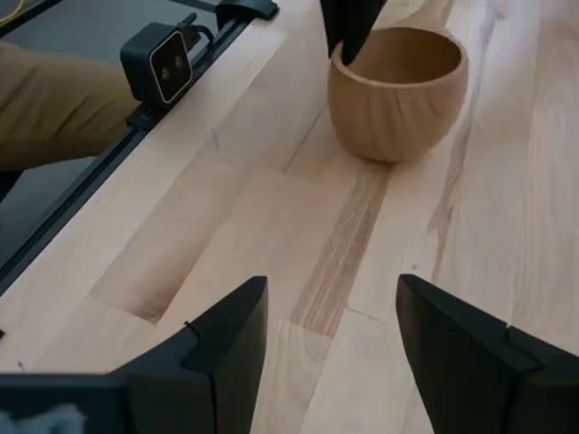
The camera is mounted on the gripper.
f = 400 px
Would the tan wooden cup be on the right or left hand side of a person looking over the camera's shoulder? -> right
If this picture were projected onto a translucent screen, which side would the tan wooden cup be on for someone watching from behind it: right or left? -> left
